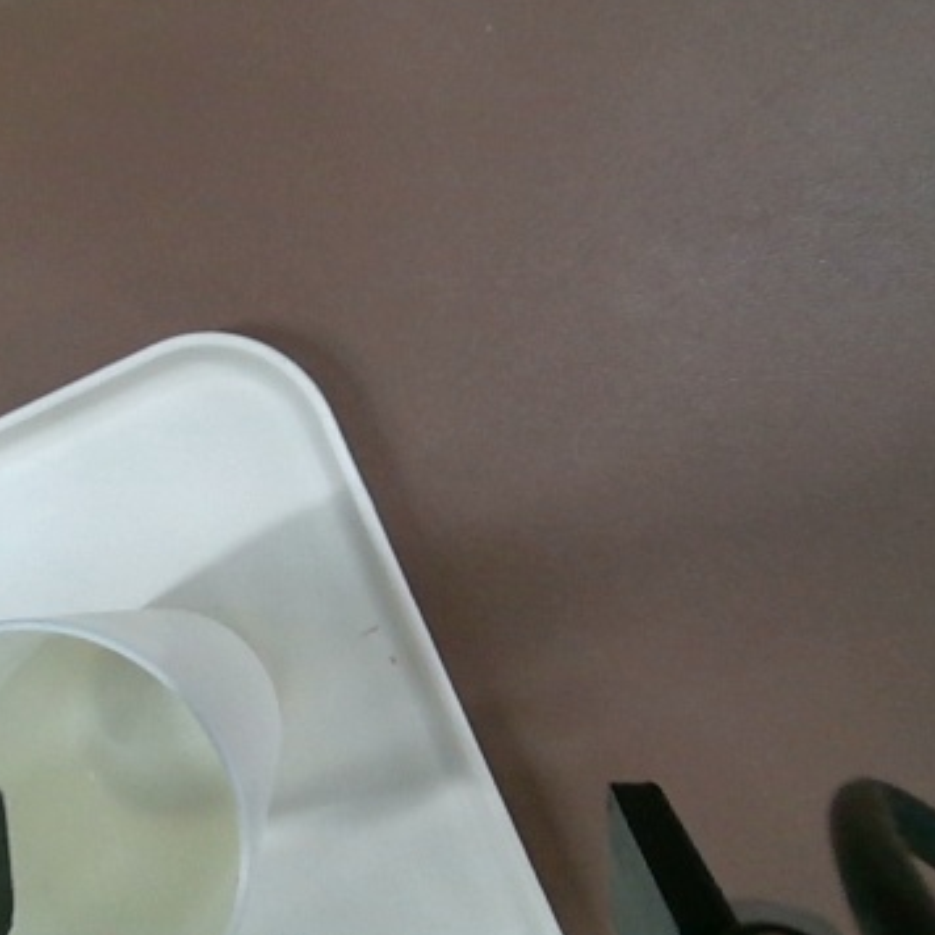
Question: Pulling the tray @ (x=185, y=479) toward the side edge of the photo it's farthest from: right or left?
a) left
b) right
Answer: b)

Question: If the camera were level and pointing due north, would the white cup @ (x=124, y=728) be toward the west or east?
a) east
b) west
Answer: b)

